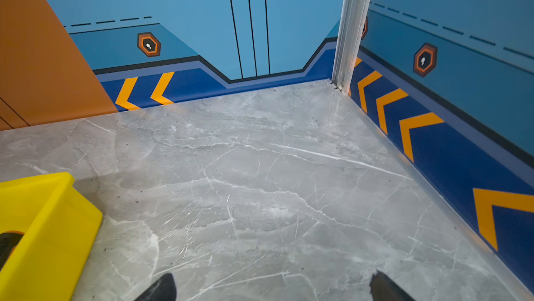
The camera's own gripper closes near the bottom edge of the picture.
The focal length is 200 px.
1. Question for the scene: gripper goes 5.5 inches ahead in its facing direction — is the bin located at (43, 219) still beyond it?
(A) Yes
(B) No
B
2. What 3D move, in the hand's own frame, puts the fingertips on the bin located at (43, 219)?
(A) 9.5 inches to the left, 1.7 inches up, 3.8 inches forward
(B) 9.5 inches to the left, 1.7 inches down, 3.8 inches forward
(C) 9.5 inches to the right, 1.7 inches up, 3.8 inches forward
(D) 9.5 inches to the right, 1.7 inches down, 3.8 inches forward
B
